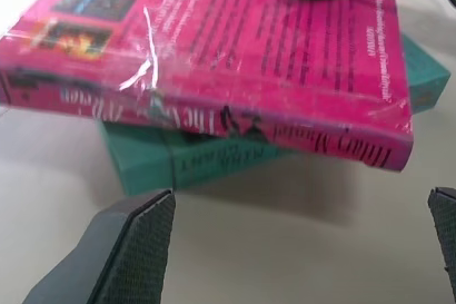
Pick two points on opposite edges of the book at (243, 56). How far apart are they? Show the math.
Actual size ≈ 22.2 cm
Endpoints: (19, 19), (407, 84)
Size in the image = √((407 − 19)² + (84 − 19)²) = 393 px
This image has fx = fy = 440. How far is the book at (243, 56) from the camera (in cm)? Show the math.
Distance from the camera = focal length × actual size ÷ size in the image = 440 × 22.2 ÷ 393 = 24.9 cm
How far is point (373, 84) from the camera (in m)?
0.246
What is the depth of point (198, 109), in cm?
22.1
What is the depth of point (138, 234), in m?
0.078
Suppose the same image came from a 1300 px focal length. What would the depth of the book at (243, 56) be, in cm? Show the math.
Distance from the camera = focal length × actual size ÷ size in the image = 1300 × 22.2 ÷ 393 = 73.4 cm
